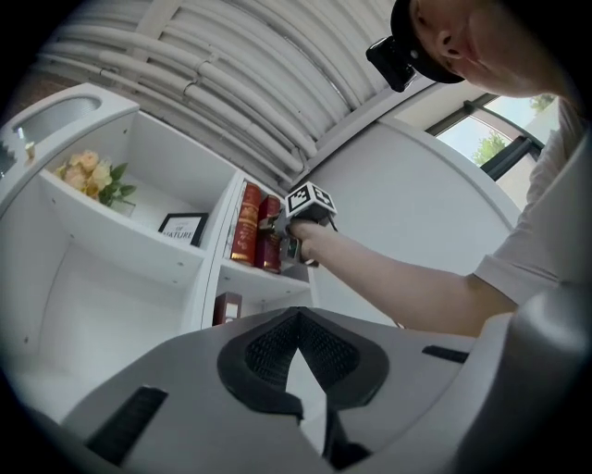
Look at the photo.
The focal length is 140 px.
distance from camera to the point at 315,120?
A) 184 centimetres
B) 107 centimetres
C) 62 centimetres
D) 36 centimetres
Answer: B
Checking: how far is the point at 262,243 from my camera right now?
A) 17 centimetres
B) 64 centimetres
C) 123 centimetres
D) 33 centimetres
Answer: D
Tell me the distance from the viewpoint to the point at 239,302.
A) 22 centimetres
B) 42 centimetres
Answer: A
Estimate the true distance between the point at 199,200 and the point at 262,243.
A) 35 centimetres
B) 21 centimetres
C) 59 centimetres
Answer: A
